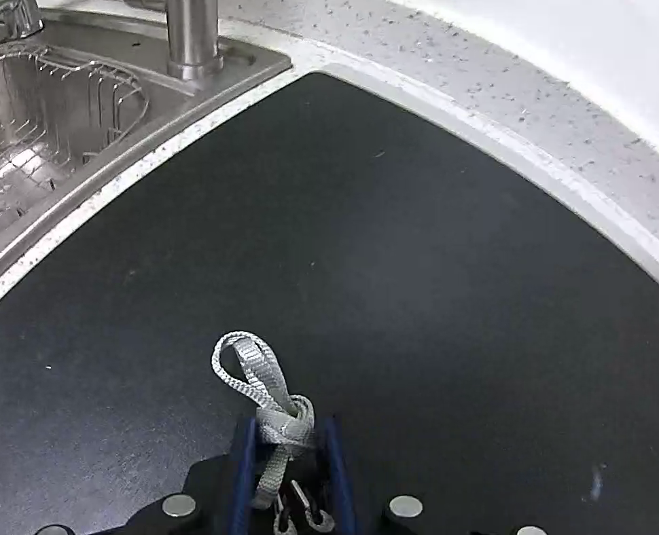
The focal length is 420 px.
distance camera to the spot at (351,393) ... 14 cm.
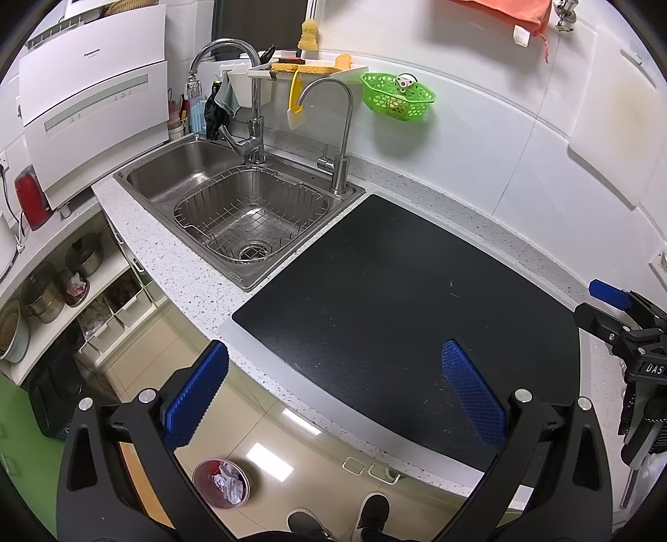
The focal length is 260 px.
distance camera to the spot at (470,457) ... 24 cm.
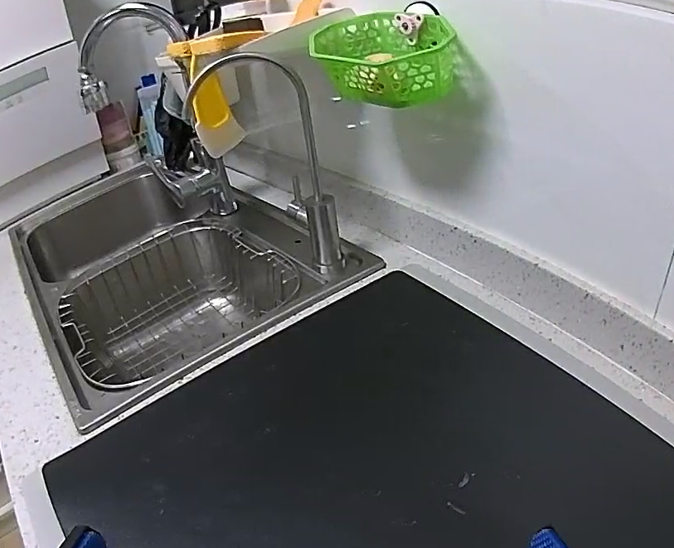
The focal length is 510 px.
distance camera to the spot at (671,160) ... 33 cm.
